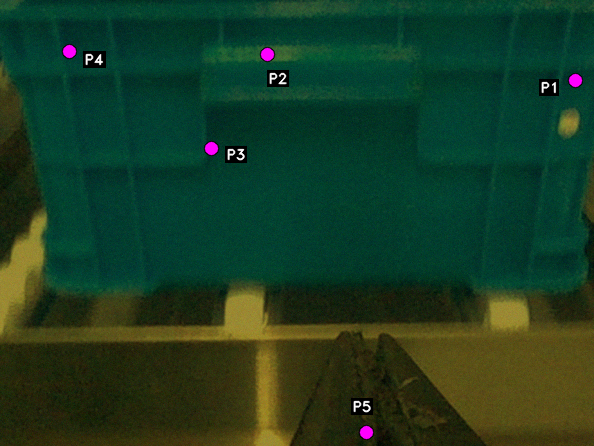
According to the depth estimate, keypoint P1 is 35 cm from the camera.
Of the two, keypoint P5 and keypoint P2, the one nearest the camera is keypoint P5.
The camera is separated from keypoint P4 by 34 cm.
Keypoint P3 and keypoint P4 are 8 cm apart.
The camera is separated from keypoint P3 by 36 cm.
